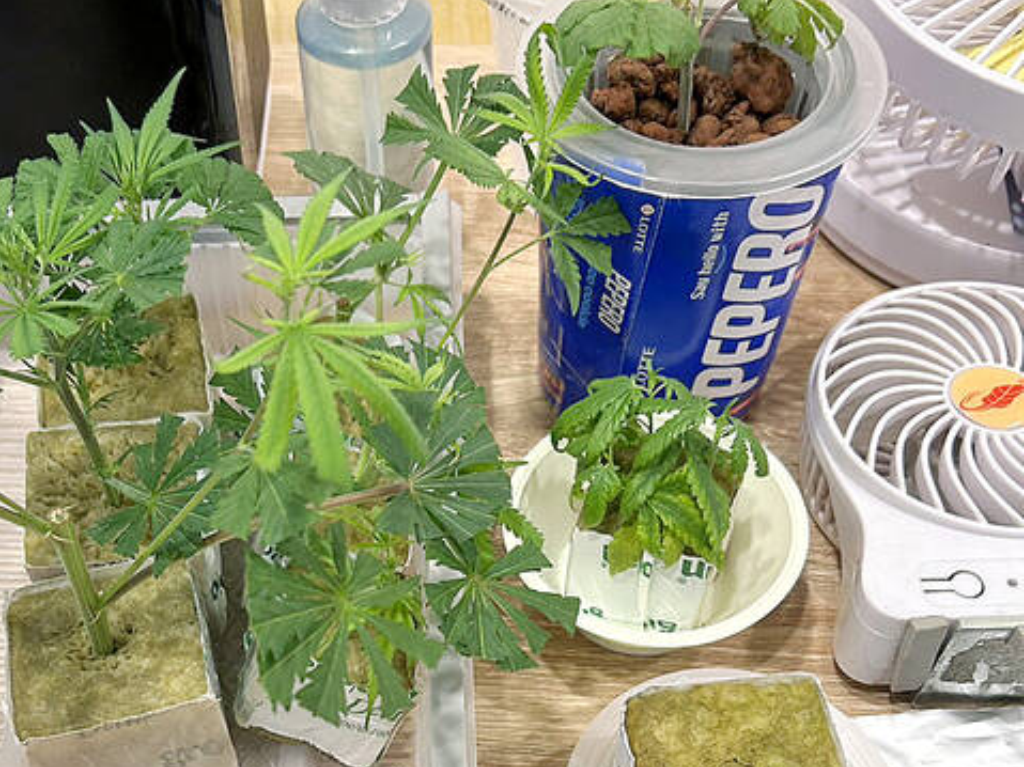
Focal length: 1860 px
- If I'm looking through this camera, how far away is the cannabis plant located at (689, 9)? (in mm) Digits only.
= 571
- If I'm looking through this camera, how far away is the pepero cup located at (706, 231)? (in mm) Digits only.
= 554
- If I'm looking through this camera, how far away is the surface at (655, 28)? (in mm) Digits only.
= 529
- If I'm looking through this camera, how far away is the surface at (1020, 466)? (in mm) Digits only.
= 579
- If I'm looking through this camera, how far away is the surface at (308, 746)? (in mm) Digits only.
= 582
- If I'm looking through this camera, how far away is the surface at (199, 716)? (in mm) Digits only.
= 527
